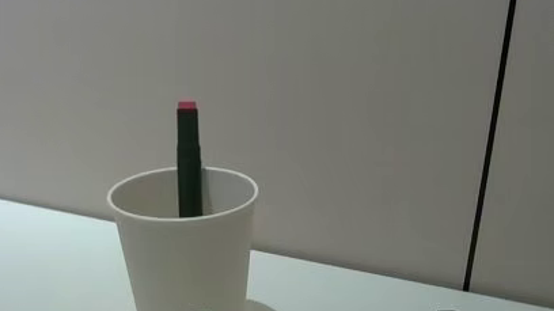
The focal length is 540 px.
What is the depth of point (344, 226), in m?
0.46
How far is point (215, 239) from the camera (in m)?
0.29
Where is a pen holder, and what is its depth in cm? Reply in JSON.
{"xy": [186, 264], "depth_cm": 29.0}
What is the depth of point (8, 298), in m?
0.41
